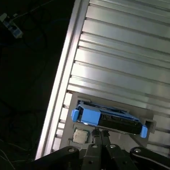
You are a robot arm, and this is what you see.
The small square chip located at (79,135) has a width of 34 mm.
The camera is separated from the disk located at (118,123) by 219 mm.
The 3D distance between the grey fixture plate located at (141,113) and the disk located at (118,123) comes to 174 mm.
